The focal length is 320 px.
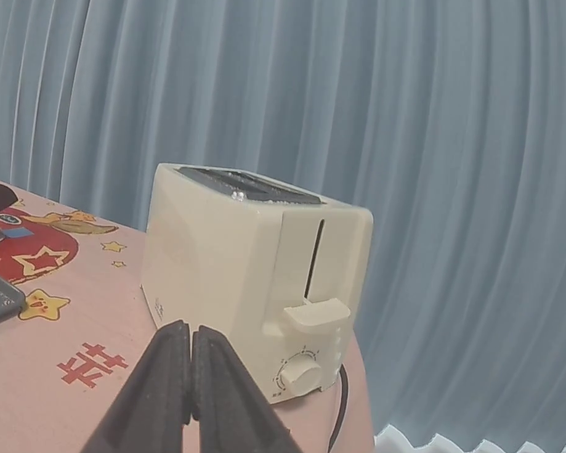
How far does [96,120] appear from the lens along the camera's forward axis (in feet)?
3.552

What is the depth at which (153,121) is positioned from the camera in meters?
1.011

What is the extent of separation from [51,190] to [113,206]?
1.157 ft

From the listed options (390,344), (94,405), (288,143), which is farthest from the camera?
(390,344)

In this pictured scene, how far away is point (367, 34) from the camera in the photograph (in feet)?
2.786

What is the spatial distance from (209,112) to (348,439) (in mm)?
918

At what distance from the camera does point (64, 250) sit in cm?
40.1

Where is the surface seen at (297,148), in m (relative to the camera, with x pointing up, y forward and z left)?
(0.239, 0.984, -0.050)

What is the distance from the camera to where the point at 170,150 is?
1.038 meters

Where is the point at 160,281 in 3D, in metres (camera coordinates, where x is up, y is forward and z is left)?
(-0.057, 0.297, 0.116)

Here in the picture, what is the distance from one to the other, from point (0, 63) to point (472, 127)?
2.133 metres

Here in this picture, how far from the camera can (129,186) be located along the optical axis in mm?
1136

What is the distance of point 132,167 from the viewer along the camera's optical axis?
1119 millimetres

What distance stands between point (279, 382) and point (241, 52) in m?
0.971

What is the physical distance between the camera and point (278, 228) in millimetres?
199

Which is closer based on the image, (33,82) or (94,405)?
(94,405)

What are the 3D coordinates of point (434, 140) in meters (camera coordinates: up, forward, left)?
(0.228, 0.891, -0.443)

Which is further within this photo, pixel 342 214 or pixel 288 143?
pixel 288 143

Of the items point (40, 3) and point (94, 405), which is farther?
point (40, 3)

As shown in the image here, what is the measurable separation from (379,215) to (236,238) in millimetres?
828

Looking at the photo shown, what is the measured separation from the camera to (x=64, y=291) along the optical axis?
0.309 metres

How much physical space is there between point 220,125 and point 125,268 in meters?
0.691

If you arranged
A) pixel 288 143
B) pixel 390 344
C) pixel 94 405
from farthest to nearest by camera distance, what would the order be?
pixel 390 344, pixel 288 143, pixel 94 405
